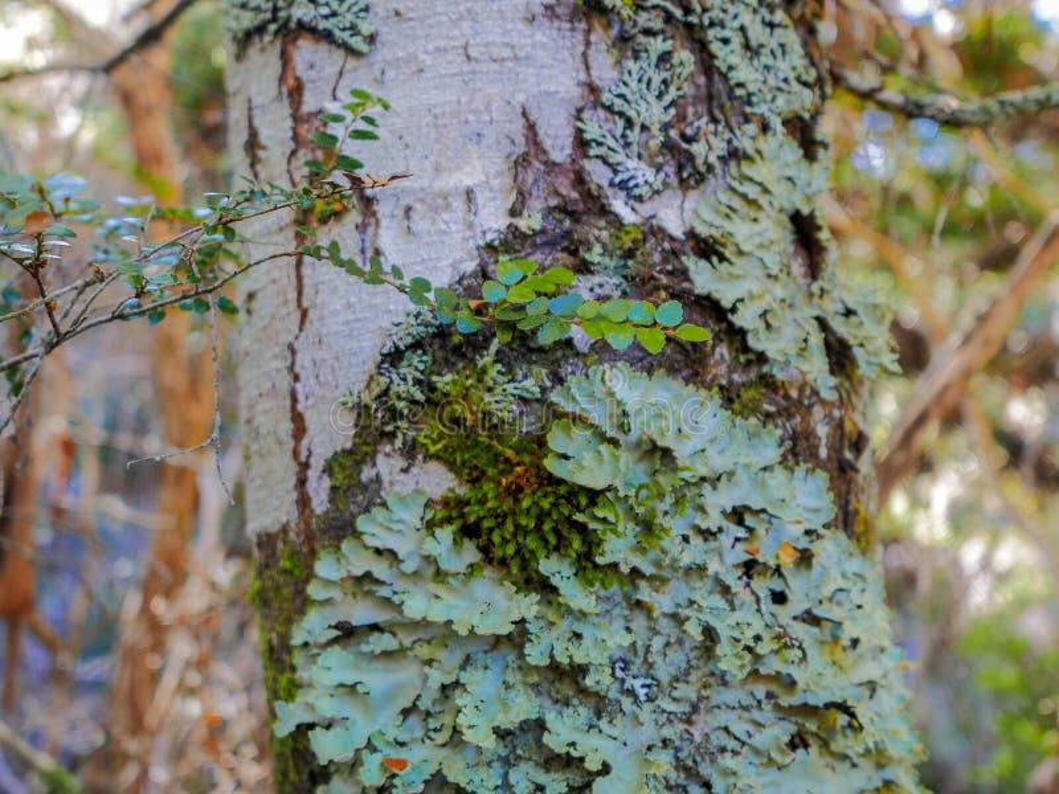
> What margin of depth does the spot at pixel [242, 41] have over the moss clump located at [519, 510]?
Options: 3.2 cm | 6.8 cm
6.8 cm
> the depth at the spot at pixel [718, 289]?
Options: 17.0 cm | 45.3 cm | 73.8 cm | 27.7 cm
45.3 cm
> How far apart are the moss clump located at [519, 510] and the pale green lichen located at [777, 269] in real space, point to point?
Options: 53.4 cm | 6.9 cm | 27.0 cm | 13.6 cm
13.6 cm
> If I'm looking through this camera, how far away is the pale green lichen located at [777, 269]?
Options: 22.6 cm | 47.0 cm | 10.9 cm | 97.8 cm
47.0 cm
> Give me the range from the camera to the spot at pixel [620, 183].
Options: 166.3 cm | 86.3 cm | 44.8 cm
44.8 cm
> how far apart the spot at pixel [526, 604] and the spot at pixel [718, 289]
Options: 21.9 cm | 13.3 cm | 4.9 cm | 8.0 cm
13.3 cm
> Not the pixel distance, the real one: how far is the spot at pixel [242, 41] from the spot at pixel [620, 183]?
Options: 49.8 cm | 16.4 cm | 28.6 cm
16.4 cm
